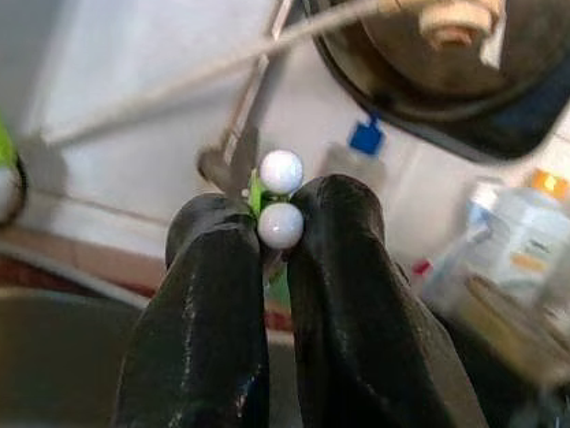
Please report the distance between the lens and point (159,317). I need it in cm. approximately 6.7 centimetres
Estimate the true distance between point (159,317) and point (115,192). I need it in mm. approximately 444 millimetres
